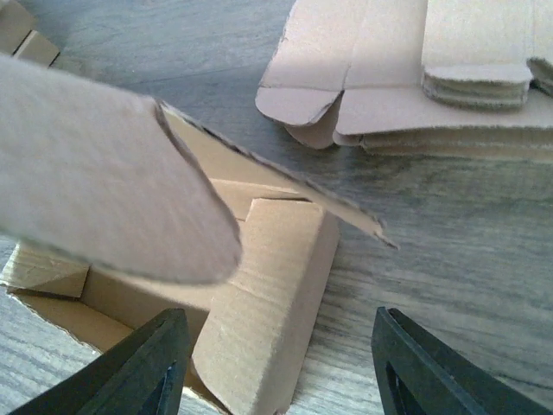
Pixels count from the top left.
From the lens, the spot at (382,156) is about 19.8 centimeters away.
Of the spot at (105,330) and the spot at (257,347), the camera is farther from the spot at (105,330).
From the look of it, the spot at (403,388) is 7.8 centimeters from the camera.
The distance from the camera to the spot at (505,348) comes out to 14.2 centimeters.
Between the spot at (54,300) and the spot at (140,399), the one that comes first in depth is the spot at (140,399).
